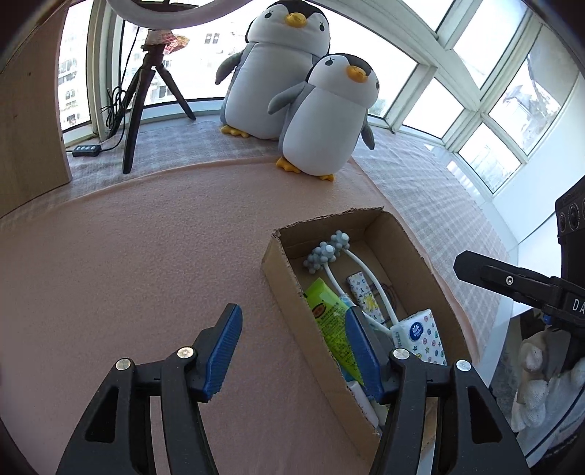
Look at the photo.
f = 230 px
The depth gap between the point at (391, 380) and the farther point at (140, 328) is 104 millimeters.
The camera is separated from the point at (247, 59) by 271 millimeters.
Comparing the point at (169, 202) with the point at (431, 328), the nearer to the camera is the point at (431, 328).
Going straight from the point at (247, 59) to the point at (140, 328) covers 414 millimeters.
